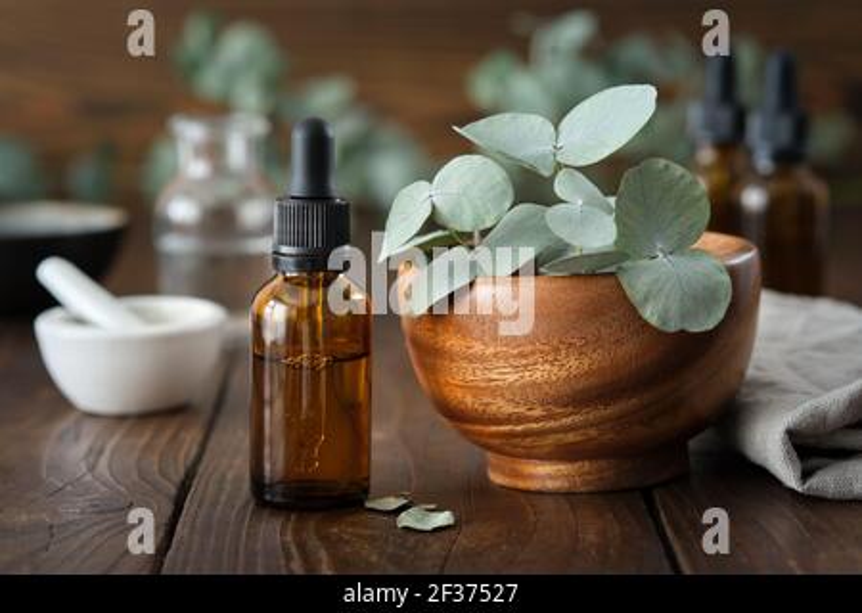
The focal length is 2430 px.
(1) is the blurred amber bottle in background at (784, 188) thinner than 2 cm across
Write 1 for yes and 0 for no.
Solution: 0
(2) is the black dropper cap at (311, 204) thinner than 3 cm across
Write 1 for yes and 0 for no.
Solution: 1
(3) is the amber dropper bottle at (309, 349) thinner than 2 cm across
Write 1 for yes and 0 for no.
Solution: 0
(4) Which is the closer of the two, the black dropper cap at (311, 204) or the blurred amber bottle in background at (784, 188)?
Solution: The black dropper cap is nearer.
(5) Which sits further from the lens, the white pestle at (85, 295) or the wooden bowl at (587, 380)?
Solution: The white pestle, I'd say.
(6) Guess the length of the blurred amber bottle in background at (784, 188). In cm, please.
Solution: Around 9.3 cm, longest side.
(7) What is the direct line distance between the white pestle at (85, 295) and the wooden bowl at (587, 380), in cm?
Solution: About 21.0 cm.
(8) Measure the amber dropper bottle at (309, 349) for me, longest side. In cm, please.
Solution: Approximately 10.7 cm.
